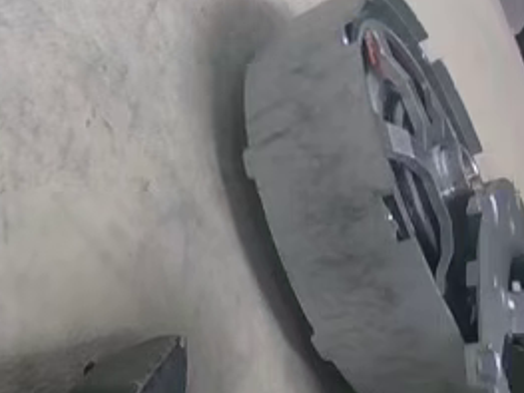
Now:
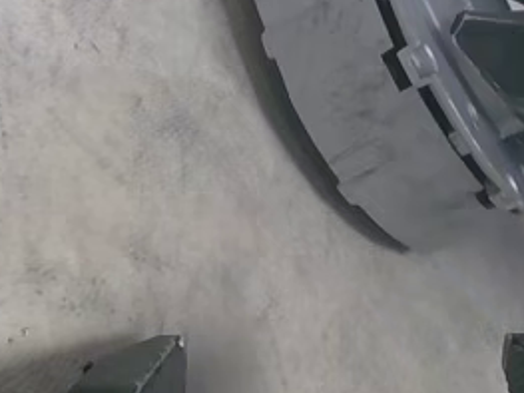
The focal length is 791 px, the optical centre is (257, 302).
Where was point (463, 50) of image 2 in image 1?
moved
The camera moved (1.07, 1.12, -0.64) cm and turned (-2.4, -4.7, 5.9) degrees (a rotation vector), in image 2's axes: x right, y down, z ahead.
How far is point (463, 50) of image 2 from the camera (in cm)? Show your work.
In image 1: it moved, so can't triangulate
Depth ≈ 14.7 cm
